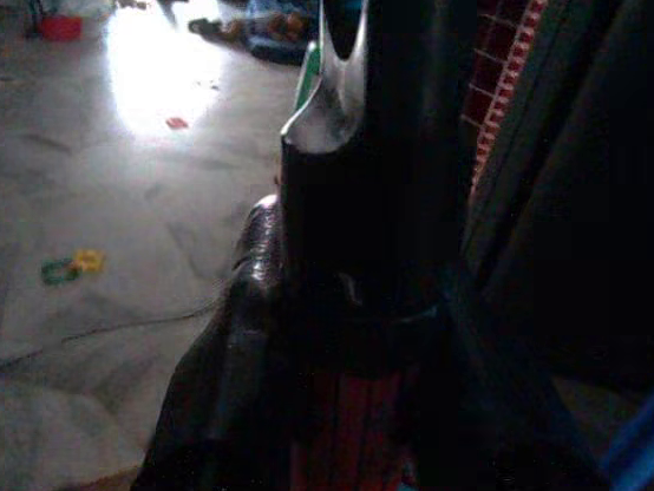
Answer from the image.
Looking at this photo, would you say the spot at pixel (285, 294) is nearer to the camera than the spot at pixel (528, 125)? Yes.
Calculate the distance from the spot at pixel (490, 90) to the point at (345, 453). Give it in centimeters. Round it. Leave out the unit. 78
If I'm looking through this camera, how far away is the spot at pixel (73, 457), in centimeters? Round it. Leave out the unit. 81
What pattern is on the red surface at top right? A grid of pale lines
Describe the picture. A dark gripper fills the middle of a dim view of a pale, shiny floor with a few small colourful pieces scattered on it and a red patterned surface at the right.
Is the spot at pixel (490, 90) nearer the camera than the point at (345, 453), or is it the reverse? point at (345, 453)
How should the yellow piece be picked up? Pinch it gently by its edges.
